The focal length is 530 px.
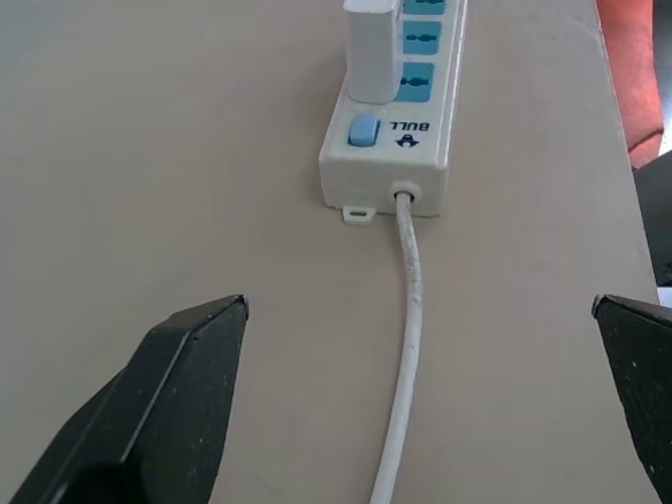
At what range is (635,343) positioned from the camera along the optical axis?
0.085 meters

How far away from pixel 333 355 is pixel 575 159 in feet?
0.529

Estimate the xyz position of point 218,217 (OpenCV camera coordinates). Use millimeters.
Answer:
(-55, -16, 258)

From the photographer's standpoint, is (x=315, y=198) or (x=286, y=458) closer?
(x=286, y=458)

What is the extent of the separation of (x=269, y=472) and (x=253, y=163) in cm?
15.8

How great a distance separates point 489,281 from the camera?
0.222m

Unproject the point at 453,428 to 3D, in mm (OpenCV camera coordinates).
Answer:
(42, 63, 184)

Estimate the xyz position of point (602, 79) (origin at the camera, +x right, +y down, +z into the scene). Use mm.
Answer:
(155, -101, 302)

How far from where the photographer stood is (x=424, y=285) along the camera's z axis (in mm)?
223

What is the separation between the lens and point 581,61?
0.314m

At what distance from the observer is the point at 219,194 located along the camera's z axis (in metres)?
0.267

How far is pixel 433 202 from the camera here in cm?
23.6

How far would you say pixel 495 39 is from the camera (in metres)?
0.334

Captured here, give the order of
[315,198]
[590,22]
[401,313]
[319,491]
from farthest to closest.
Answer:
[590,22]
[315,198]
[401,313]
[319,491]

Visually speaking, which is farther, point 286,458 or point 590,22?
point 590,22

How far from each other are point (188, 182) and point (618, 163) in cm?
21.7

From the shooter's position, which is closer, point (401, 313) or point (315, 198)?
point (401, 313)

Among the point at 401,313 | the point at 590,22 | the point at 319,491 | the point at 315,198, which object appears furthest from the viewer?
the point at 590,22

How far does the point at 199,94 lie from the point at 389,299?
0.180 metres

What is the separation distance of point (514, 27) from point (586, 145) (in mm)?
116

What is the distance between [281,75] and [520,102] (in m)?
0.141

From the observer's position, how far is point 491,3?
0.359 meters

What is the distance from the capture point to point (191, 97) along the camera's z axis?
317mm
